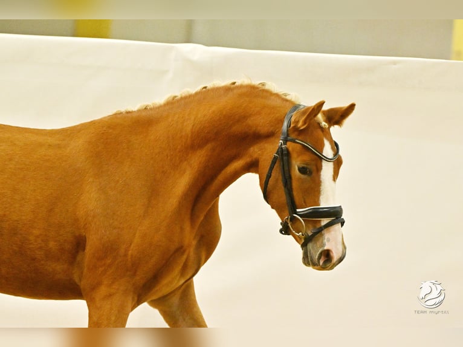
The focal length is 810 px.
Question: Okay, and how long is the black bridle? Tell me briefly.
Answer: 0.46m.

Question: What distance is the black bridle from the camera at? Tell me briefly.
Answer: Around 2.97m.

